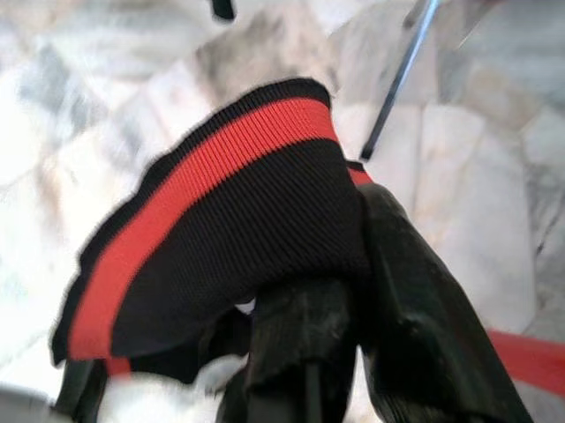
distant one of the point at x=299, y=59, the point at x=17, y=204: the point at x=299, y=59
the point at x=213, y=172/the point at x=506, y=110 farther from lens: the point at x=506, y=110
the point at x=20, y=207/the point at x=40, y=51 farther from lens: the point at x=40, y=51
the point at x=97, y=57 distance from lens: 34.6 inches
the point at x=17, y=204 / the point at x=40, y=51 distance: 15.7 inches
